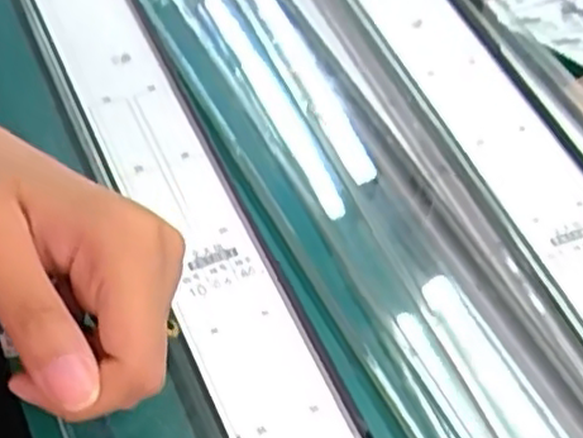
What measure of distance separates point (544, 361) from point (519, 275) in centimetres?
3.9

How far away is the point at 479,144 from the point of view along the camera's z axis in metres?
0.387

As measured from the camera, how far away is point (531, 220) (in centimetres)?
35.4

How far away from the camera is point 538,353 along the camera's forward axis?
323 mm

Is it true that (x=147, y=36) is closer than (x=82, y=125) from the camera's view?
No

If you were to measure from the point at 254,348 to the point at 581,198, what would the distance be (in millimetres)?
168

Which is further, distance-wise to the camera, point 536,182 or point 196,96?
point 196,96

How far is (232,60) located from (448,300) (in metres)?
0.177

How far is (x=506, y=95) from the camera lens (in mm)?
399

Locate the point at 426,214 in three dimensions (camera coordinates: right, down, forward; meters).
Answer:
(0.064, -0.001, 0.365)

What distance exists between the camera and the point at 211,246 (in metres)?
0.359

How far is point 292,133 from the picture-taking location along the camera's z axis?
0.393 meters

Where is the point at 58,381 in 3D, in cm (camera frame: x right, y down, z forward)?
(-6.9, 4.9, 22.8)

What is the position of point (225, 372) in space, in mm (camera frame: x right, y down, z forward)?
(-28, 65, 321)

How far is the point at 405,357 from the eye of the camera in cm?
33.5

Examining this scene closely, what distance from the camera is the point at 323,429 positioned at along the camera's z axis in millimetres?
311

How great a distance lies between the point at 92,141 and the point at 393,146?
5.87 inches

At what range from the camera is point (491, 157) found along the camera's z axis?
387 mm

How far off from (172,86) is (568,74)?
0.217m

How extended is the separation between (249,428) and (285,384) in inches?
0.97
